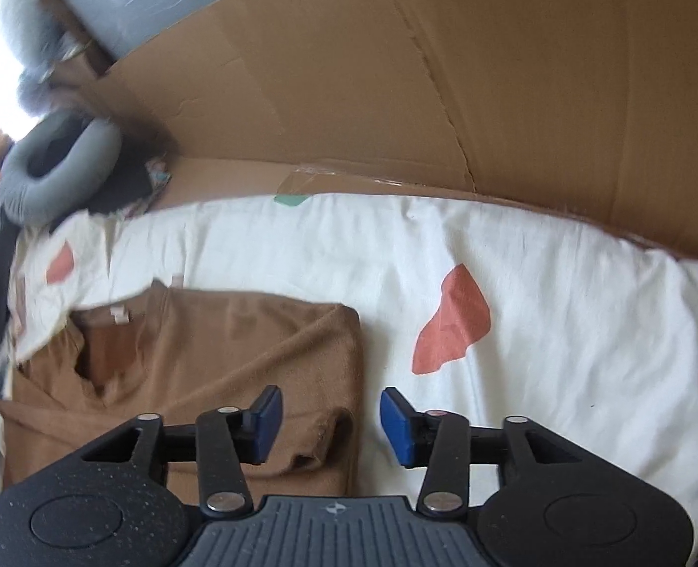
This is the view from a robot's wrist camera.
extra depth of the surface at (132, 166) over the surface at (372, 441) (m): 0.32
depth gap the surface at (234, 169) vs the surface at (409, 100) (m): 0.23
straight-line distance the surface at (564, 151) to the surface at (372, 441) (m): 0.22
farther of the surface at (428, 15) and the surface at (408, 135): surface at (408, 135)
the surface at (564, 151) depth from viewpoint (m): 0.20
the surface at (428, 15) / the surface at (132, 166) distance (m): 0.56
